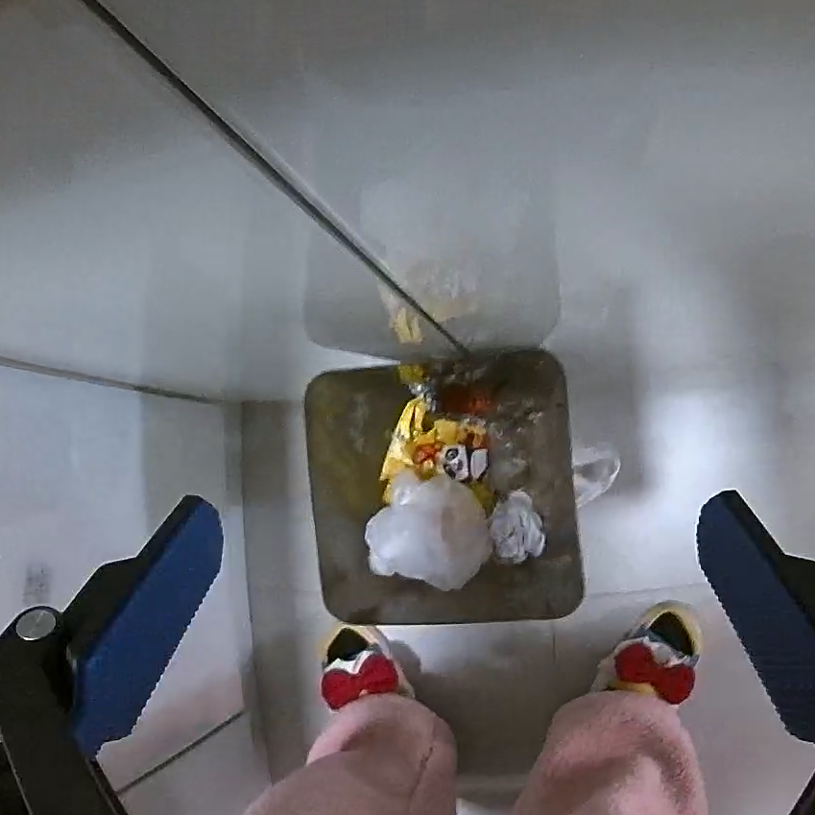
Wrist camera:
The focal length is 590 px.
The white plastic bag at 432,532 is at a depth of 47 centimeters.
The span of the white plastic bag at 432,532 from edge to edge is 10 centimeters.
